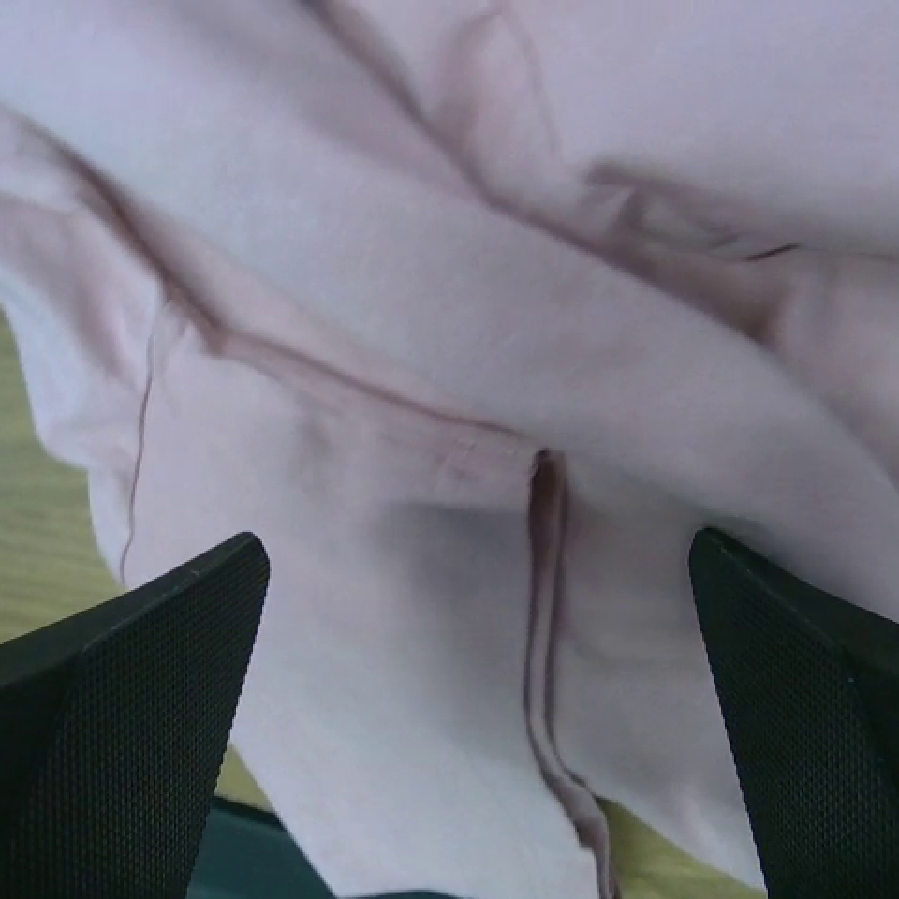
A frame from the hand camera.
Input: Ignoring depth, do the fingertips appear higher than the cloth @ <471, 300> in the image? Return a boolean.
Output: False.
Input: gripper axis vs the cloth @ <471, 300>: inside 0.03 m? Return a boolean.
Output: False
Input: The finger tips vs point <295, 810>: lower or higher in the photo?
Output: The finger tips are higher in the photo.
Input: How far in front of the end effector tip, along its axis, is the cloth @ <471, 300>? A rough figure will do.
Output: About 1 in, forward only.
